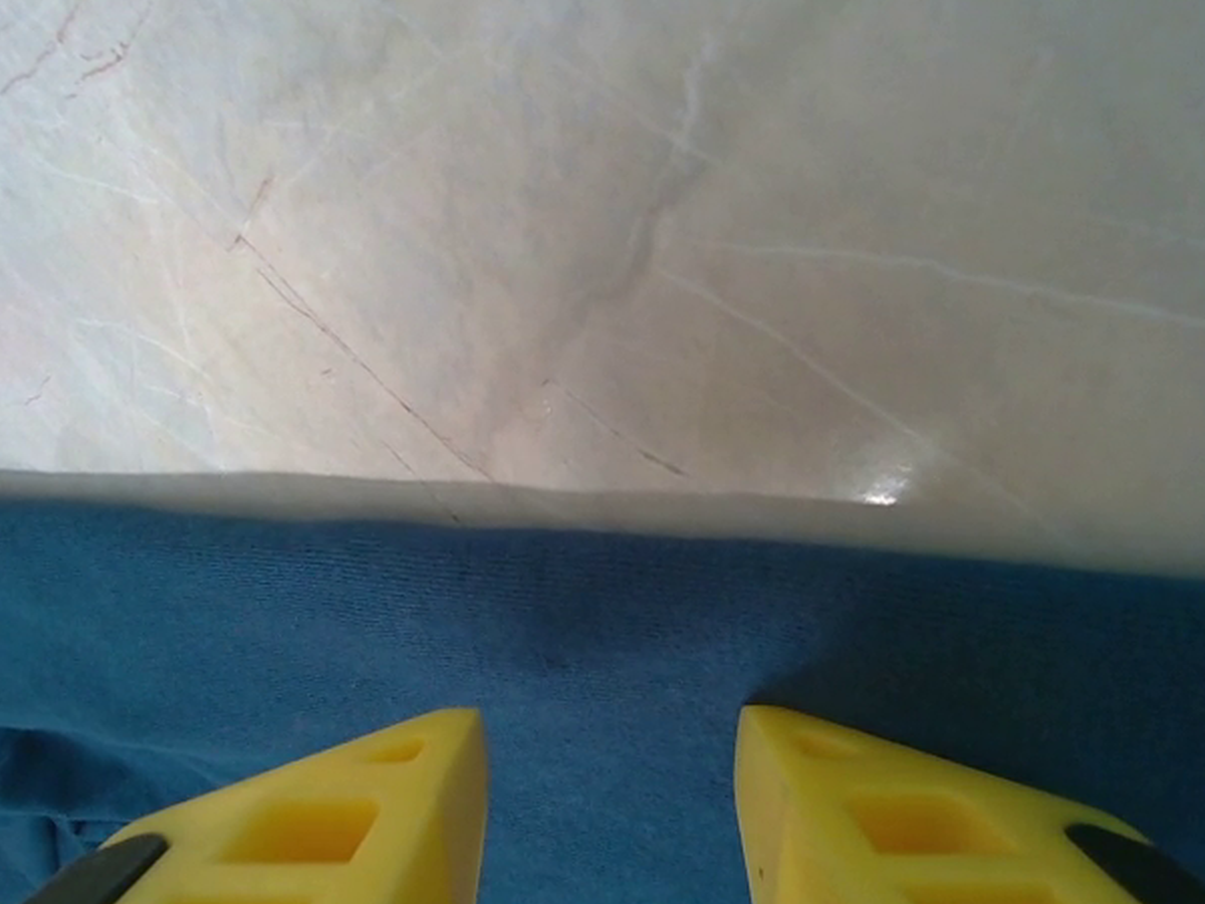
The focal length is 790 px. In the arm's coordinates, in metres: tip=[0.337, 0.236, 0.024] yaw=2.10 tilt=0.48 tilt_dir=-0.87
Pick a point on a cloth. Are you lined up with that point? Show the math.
Cloth: at (155, 657)
Going straight down, the gripper lands at: (636, 702)
Offset right in the image ≈ -0.098 m
Offset up in the image ≈ -0.032 m, ignoring height (the point only appears above the landing spot because of the viewpoint)
Image right, in the arm's axes = (cos(yaw), sin(yaw)) = (cos(2.10), sin(2.10)) = (-0.505, 0.863)
Image up, in the arm's axes = (-sin(yaw), cos(yaw)) = (-0.863, -0.505)
Move = offset right × image right + offset up × image up = -0.098 × (-0.505, 0.863) + (-0.032) × (-0.863, -0.505) = (0.077, -0.068) m
Goal = tip + move = (0.337, 0.236) + (0.077, -0.068) = (0.414, 0.168) m
Length of the move = √(0.077² + (-0.068)²) = 0.103 m
Lined up (within 0.02 m)? 0.103 ≥ 0.02, so no
